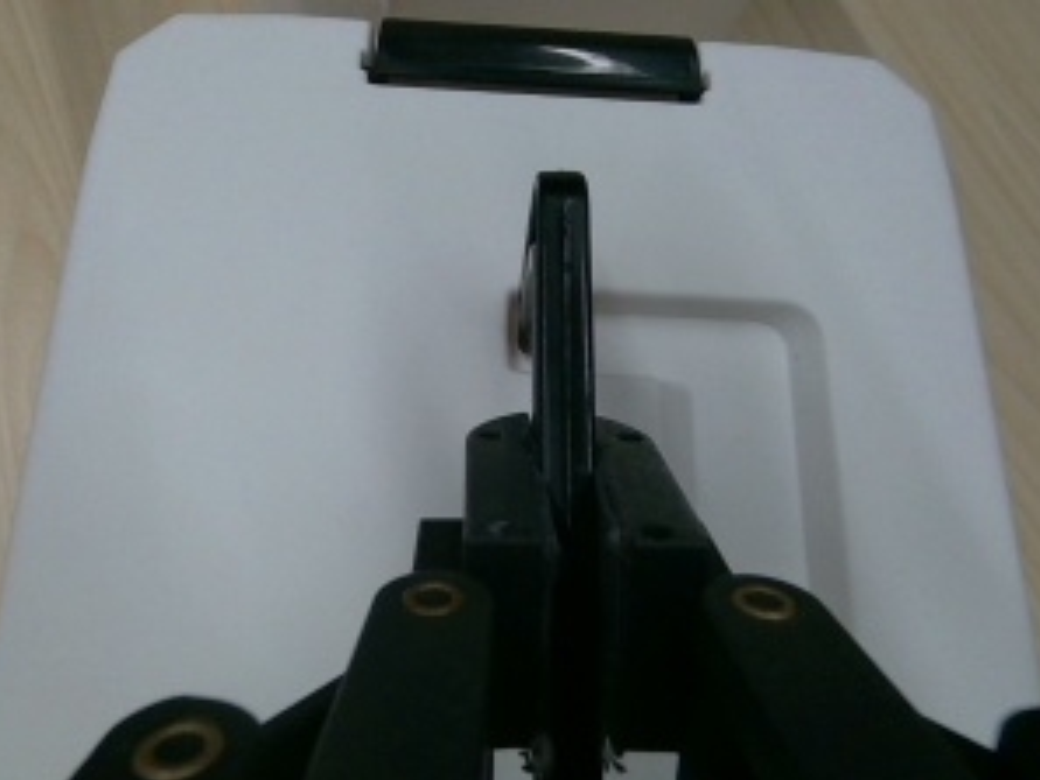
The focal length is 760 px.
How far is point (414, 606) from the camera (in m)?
0.07
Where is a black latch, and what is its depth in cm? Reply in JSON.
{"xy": [534, 57], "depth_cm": 14.3}
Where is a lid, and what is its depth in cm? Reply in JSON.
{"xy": [260, 435], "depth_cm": 11.2}
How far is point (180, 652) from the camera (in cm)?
9.8
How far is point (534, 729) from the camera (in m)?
0.08
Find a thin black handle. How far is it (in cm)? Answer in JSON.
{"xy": [562, 264], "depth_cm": 9.8}
